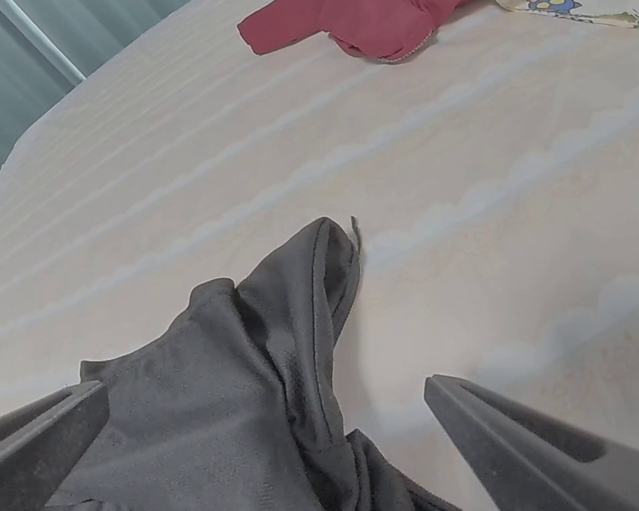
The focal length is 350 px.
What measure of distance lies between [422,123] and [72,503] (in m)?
0.308

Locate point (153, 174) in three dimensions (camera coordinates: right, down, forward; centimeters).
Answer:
(-17.0, -8.2, 32.4)

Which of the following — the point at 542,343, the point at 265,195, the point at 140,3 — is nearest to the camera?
the point at 542,343

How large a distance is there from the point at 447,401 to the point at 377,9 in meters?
0.272

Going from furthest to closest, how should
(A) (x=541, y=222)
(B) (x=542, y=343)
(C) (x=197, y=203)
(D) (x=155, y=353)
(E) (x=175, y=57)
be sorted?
1. (E) (x=175, y=57)
2. (C) (x=197, y=203)
3. (D) (x=155, y=353)
4. (A) (x=541, y=222)
5. (B) (x=542, y=343)

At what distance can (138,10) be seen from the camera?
1.056 m

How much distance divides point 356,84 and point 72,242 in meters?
0.338

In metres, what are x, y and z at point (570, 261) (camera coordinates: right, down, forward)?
(0.110, 0.005, 0.139)

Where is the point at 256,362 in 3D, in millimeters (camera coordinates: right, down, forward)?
(-26, 46, 146)

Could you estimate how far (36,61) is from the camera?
104.5 centimetres

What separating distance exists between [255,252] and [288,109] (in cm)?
14.1

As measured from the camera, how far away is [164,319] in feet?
0.702

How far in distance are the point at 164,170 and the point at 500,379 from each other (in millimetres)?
323

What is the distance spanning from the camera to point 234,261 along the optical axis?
8.52 inches

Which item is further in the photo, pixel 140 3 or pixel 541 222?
pixel 140 3

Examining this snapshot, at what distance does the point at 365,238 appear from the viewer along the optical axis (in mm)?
187

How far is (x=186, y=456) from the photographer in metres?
0.133

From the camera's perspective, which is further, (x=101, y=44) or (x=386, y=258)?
(x=101, y=44)

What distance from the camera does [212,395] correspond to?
146 mm

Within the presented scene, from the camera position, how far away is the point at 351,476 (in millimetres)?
103

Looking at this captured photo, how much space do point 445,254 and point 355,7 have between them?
0.223 metres

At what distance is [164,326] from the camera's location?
0.211 meters

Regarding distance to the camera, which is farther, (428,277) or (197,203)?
(197,203)
